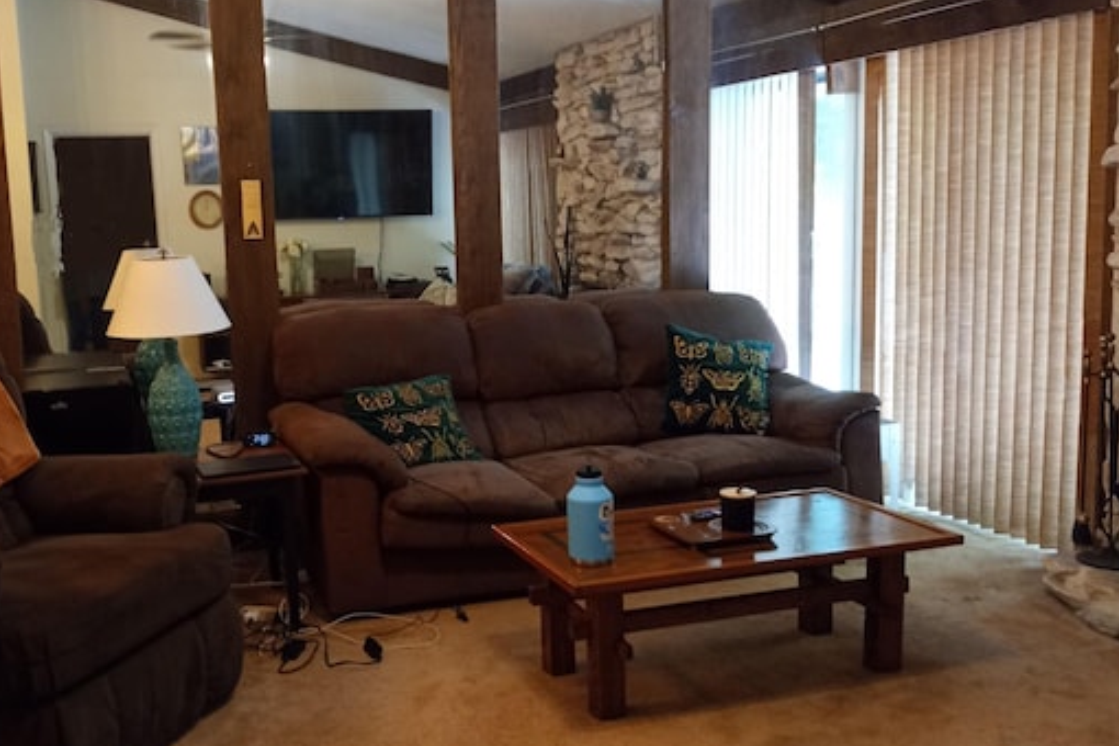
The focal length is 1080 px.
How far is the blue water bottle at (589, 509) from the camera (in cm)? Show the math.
Edges: (589, 464), (589, 566)
Physical size ≈ 25.2 cm
Size in the image = 566 - 464 = 102 px
Depth = focal length × physical size / size in the image = 1080 × 25.2 / 102 = 266.8 cm
